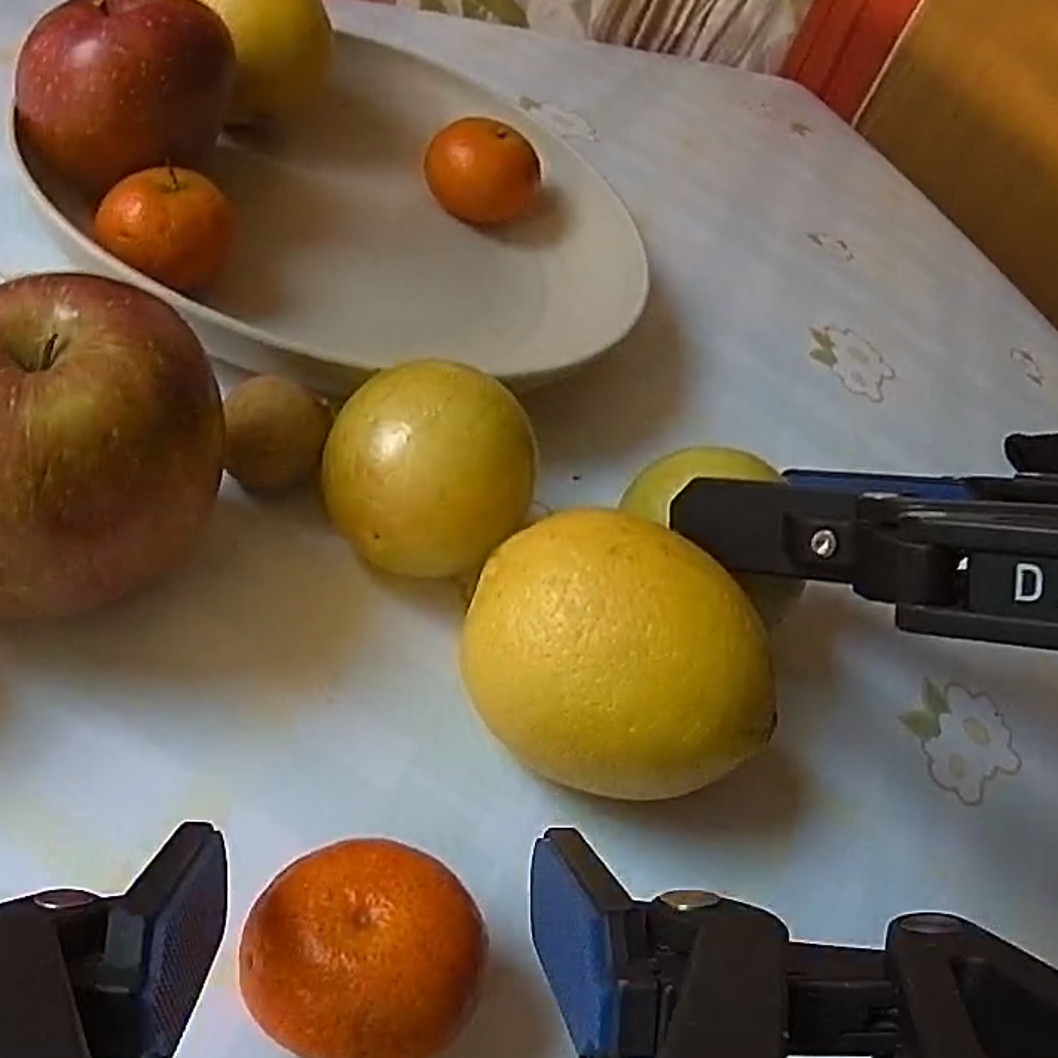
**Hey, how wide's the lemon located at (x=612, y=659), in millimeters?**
59 mm

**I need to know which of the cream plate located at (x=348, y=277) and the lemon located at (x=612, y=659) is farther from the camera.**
The cream plate

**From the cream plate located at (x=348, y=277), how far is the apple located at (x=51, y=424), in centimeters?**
15.8 cm

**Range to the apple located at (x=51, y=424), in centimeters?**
17.3 cm

